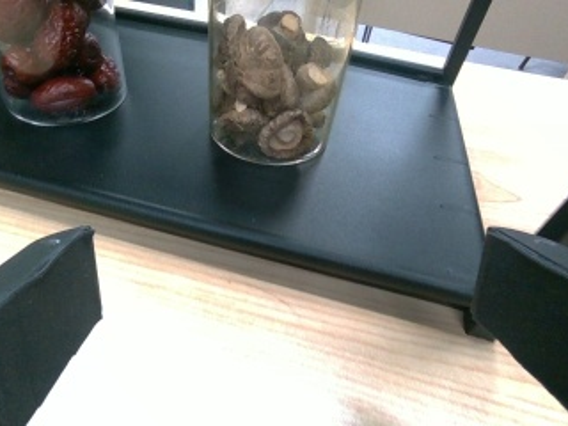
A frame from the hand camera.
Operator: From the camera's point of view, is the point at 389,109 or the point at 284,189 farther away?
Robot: The point at 389,109
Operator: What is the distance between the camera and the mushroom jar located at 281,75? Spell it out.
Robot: Six inches
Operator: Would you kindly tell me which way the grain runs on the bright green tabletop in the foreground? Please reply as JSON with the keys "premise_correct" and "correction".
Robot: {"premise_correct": false, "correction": "The tabletop is not bright green; it is a pale, light wood colour."}
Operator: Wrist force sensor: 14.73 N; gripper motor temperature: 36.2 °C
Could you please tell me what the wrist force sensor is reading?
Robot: 14.73 N
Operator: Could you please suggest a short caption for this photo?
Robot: Jars of dried food on a dark shelf
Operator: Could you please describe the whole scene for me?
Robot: Two clear glass jars stand on a dark, flat shelf or tray, one holding wrinkled dark red fruit and the other what look like dried mushrooms. The shelf rests on a pale wood-grain surface, and two dark gripper fingers come in from the left and right edges.
